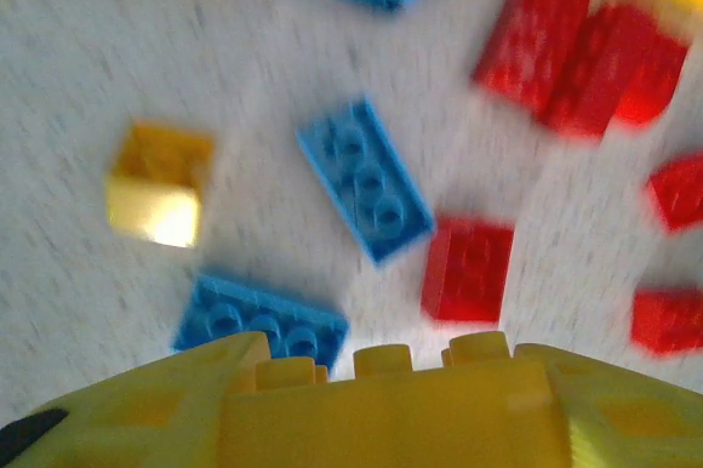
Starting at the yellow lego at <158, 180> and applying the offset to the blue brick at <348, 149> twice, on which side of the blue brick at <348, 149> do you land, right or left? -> right
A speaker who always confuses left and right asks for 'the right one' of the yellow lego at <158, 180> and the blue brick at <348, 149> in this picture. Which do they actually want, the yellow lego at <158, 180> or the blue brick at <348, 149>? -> the yellow lego
